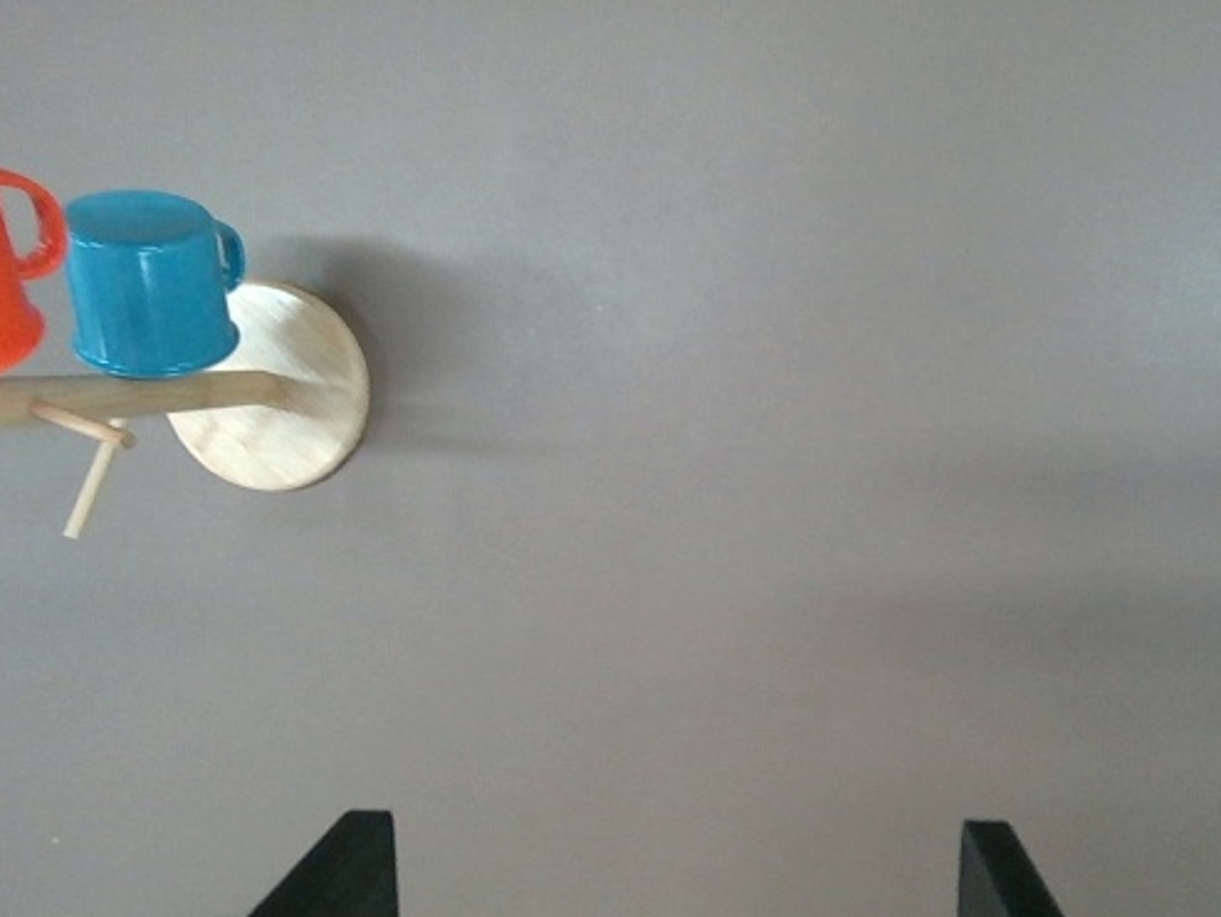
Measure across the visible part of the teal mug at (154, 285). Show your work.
Actual size ≈ 8.7 cm
Edge pixels: (154, 191), (154, 376)
Size in pixels = 376 - 191 = 185 px
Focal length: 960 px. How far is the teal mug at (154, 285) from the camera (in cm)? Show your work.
Distance = focal length * actual size / size in pixels = 960 * 8.7 / 185 = 45.1 cm
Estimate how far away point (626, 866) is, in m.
0.644
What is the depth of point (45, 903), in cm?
66.9
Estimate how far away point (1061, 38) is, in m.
0.544
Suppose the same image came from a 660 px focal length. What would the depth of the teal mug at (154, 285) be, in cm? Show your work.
Distance = focal length * actual size / size in pixels = 660 * 8.7 / 185 = 31.0 cm
